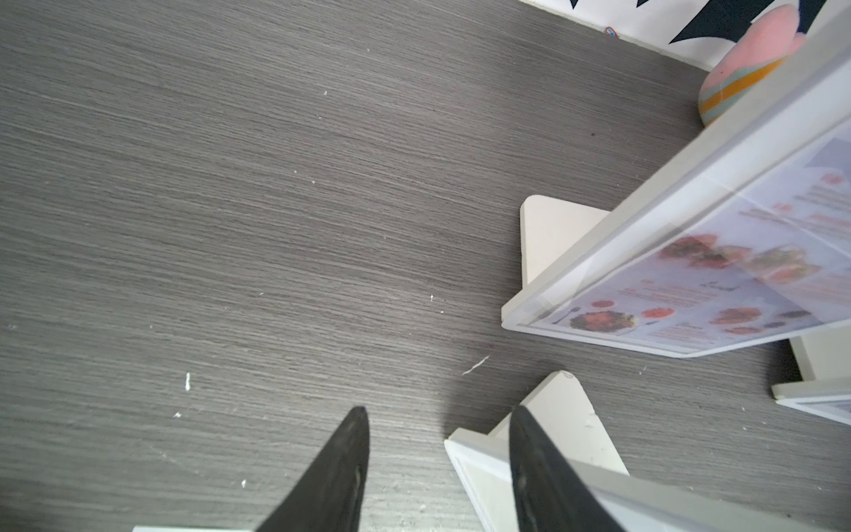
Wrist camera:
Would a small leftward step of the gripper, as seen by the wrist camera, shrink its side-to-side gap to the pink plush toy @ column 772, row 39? no
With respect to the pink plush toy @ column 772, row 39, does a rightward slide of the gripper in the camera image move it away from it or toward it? toward it
